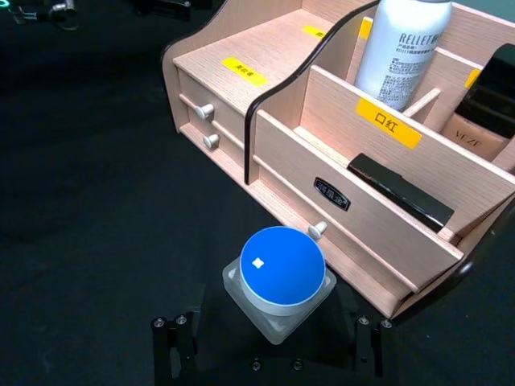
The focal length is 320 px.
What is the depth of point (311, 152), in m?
0.21
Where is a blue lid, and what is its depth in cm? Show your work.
Position in the image: (282, 260)
Edge pixels: (240, 266), (324, 266)
Size in the image = 324 - 240 = 84 px
Actual size ~ 5.2 cm
Depth = focal length * actual size / size in the image = 320 * 5.2 / 84 = 19.8 cm
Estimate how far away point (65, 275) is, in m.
0.25
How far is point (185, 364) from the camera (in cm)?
11.8
